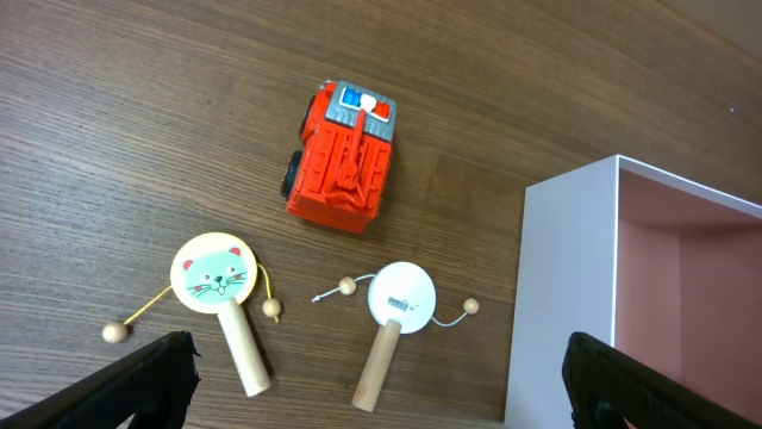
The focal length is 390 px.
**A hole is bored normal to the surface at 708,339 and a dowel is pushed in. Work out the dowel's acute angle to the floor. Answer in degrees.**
1

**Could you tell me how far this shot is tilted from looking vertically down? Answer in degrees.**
21

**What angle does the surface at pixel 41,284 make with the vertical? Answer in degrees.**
90

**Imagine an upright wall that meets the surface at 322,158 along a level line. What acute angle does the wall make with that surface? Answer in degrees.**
83

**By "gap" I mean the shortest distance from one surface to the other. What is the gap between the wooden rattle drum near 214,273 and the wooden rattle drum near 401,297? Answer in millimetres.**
54

